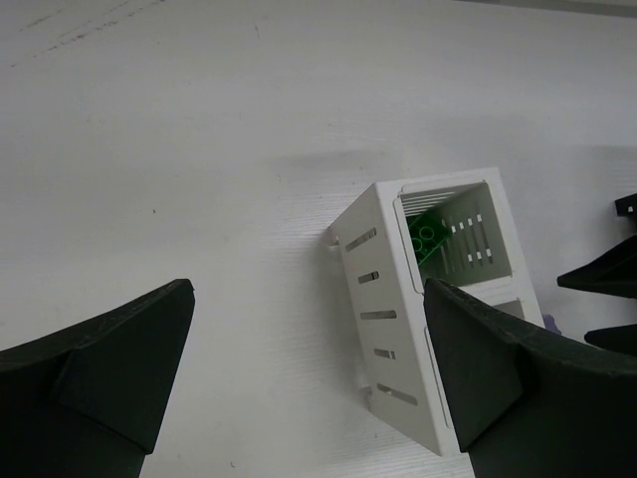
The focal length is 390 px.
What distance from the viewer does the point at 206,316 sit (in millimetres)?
358

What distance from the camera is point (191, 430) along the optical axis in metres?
0.337

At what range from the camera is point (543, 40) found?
51.8 cm

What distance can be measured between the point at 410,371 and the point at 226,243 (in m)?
0.206

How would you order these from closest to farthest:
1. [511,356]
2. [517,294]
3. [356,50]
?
[511,356] < [517,294] < [356,50]

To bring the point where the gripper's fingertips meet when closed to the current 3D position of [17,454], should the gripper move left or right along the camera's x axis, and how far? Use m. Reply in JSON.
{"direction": "left", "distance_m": 0.047}

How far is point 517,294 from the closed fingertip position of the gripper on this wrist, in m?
0.202

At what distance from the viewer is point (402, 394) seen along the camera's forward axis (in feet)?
0.955

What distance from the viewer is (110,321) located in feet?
0.331

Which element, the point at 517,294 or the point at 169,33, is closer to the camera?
the point at 517,294

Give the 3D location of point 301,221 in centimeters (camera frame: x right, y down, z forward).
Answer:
(-2.1, -2.3, 39.5)

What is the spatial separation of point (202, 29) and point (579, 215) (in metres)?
0.489

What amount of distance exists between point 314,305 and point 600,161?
419 mm

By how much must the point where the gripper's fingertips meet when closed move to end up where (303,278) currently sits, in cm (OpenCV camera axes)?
(-1.2, 1.7, 23.5)

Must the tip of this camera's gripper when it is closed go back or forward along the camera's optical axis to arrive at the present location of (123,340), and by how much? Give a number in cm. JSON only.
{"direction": "back", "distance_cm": 4.9}

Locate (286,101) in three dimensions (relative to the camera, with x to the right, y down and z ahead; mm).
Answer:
(-38, -154, 418)

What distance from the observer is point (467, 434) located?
0.356 ft

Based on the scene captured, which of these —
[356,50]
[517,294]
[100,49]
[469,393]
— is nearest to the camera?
[469,393]

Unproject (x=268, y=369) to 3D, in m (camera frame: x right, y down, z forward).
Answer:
(-0.049, 0.116, 0.360)

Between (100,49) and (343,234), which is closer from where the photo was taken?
(343,234)

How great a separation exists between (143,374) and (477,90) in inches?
19.49

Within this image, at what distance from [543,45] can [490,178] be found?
349mm

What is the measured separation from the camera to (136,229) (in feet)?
1.181

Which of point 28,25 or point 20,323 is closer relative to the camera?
point 20,323

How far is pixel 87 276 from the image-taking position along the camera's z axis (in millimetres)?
343

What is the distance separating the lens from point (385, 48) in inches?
18.12

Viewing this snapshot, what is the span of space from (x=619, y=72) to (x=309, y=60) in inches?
17.37
